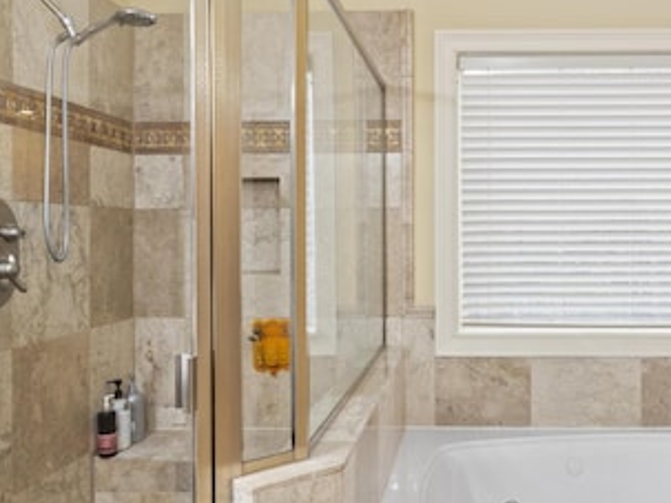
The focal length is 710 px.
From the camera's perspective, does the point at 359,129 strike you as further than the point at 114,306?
Yes

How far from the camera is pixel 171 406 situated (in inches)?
57.0

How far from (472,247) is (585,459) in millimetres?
820

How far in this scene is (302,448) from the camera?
1.53 meters

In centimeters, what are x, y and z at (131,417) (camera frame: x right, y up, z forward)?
(-39, -33, 149)

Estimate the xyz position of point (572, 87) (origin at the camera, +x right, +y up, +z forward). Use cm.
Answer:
(84, 58, 241)

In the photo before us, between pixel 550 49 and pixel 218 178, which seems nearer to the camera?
pixel 218 178

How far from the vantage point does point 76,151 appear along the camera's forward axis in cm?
151

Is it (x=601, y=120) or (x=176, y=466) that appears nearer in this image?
(x=176, y=466)

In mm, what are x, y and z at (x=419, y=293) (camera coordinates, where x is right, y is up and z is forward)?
(311, -151, 2536)

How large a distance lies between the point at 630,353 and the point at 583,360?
0.54 ft

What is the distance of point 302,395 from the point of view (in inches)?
61.5

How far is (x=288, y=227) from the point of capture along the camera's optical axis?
1562 millimetres

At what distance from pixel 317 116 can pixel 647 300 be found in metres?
1.43

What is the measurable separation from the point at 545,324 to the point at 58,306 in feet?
5.32

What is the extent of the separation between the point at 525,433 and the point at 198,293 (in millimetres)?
1463

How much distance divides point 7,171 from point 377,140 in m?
1.26

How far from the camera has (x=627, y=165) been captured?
7.84ft

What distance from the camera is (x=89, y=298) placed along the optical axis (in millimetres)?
1490

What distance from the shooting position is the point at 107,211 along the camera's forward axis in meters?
1.49

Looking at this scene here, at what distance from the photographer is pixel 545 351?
2440 millimetres
